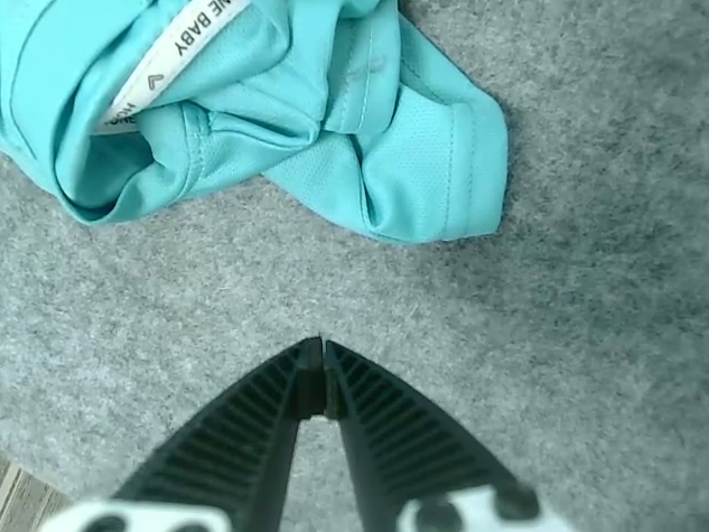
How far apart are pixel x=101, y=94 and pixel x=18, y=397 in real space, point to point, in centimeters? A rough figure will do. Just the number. 15
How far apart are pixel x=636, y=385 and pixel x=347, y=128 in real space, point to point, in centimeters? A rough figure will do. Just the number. 13
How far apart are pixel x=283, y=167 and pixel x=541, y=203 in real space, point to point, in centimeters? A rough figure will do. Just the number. 9
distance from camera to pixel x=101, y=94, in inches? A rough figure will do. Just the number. 5
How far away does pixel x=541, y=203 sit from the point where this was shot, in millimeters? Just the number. 176
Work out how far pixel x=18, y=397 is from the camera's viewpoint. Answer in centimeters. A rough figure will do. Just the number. 22
